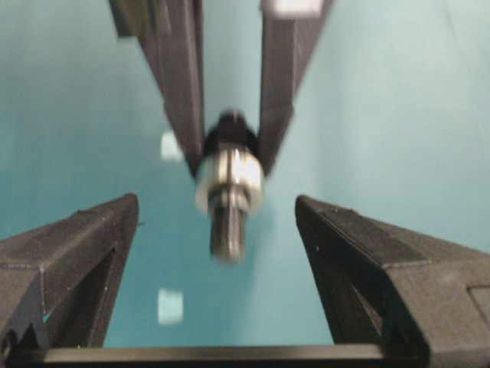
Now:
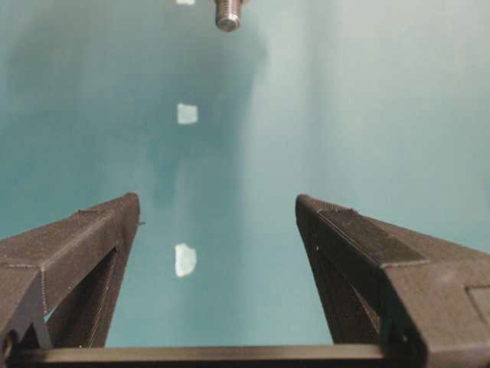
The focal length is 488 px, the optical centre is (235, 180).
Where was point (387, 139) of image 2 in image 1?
hidden
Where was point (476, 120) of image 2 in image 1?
out of view
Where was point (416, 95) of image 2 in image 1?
hidden
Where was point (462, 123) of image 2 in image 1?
out of view
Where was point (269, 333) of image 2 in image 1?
out of view
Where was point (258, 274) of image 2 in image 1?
out of view
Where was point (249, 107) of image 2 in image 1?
[253, 316]
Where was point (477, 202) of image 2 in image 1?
out of view
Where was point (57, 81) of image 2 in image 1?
out of view
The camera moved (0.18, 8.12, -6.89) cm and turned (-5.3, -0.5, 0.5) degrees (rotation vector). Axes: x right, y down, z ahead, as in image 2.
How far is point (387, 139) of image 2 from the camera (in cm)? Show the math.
Same point in image 1: hidden, so can't triangulate
Estimated depth ≈ 28.5 cm
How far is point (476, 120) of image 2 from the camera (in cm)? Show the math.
Same point in image 1: out of view, so can't triangulate
Estimated depth ≈ 29.5 cm
